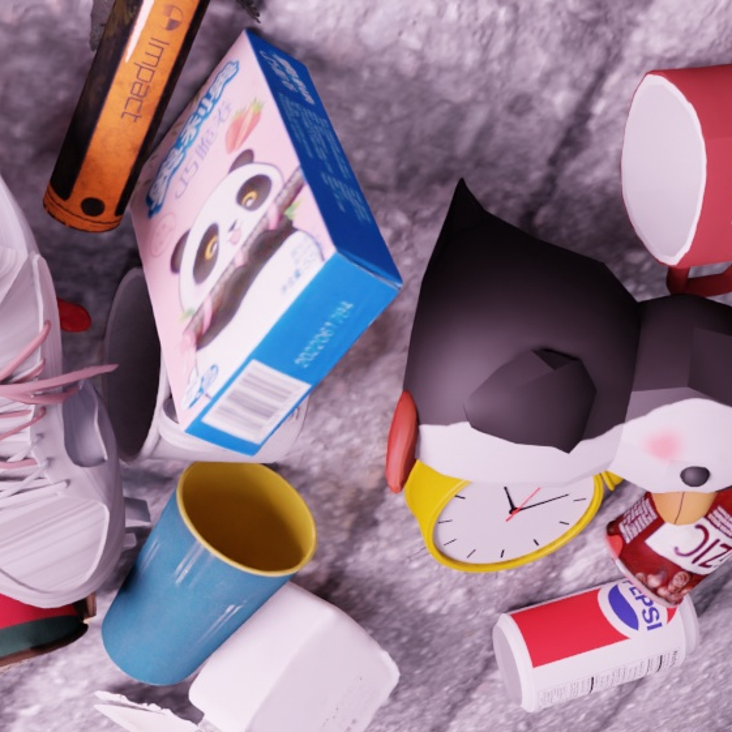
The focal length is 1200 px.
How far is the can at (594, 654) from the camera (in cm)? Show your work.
Opposite edges: (498, 669), (693, 608)
Actual size ≈ 14.4 cm
Size in the image = √((693 - 498)² + (669 - 608)²) = 204 px
Depth = focal length · actual size / size in the image = 1200 · 14.4 / 204 = 84.7 cm
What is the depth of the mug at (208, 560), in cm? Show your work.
Opposite edges: (107, 653), (286, 481)
Actual size ≈ 13.3 cm
Size in the image = √((286 - 107)² + (653 - 481)²) = 248 px
Depth = focal length · actual size / size in the image = 1200 · 13.3 / 248 = 64.4 cm
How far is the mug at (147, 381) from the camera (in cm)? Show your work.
Opposite edges: (113, 298), (293, 447)
Actual size ≈ 10.1 cm
Size in the image = √((293 - 113)² + (447 - 298)²) = 234 px
Depth = focal length · actual size / size in the image = 1200 · 10.1 / 234 = 51.8 cm
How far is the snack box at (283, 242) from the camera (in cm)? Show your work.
Opposite edges: (246, 30), (259, 456)
Actual size ≈ 15.7 cm
Size in the image = √((259 - 246)² + (456 - 30)²) = 426 px
Depth = focal length · actual size / size in the image = 1200 · 15.7 / 426 = 44.2 cm
